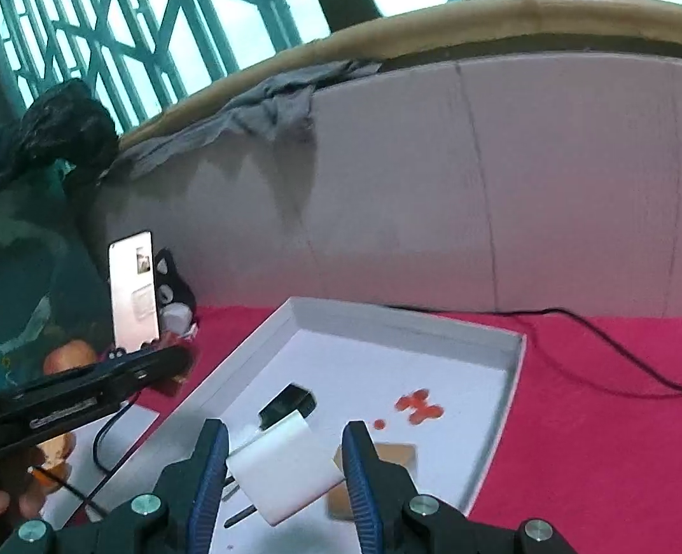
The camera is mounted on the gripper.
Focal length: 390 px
Estimate depth: the white charger block @ (285, 471). In millimeters, please. Number only.
98

Estimate depth: the spot at pixel (69, 409). In millimeters, please. Number only.
132

Estimate depth: the spot at pixel (317, 243). In millimeters, please. Number only.
429

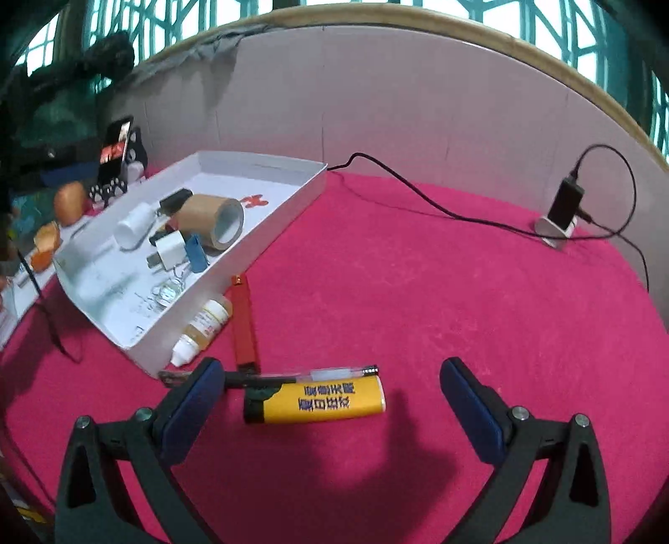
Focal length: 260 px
Estimate depth: the small dropper bottle @ (202, 328). In millimeters, please. Number only.
159

Estimate depth: the red strip @ (244, 324). In millimeters, please. Number only.
163

Estimate depth: the tray @ (292, 211). In millimeters, please. Number only.
264

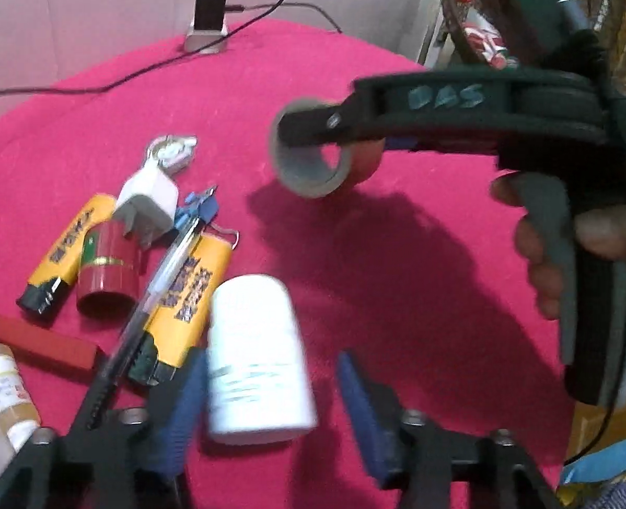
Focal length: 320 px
Estimate depth: the spot at pixel (385, 14). In millimeters, please. Number only.
1048

Estimate depth: the white bottle @ (257, 360). In millimeters, please. Number only.
102

Estimate depth: the pen @ (155, 298). In millimeters, please. Number only.
125

